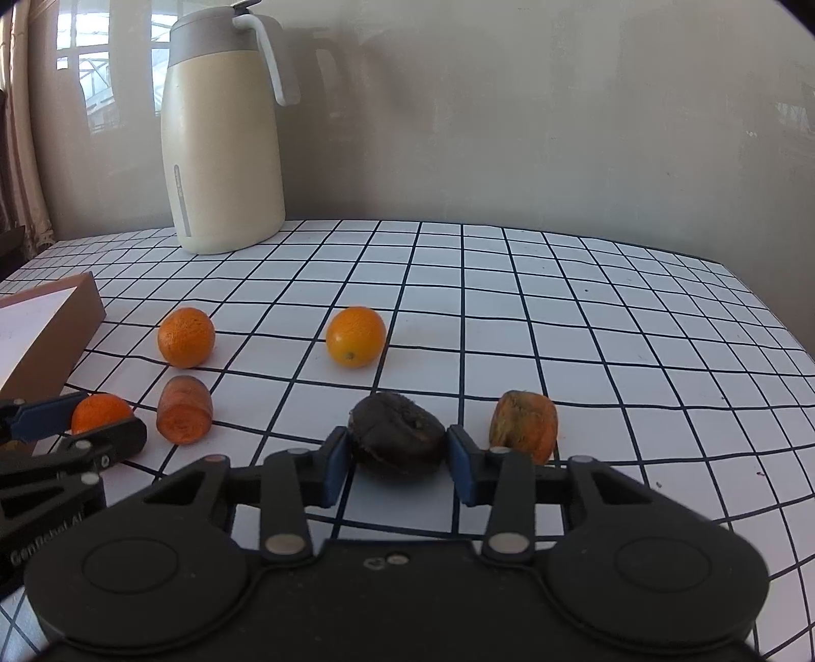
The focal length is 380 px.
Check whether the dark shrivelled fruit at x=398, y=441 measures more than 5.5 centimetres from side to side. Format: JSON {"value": false}
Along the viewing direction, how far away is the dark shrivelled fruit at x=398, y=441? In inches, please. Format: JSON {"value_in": 5.0}
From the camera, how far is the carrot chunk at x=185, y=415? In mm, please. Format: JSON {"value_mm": 161}
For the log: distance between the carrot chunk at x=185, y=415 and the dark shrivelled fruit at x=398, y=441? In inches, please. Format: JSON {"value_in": 4.3}
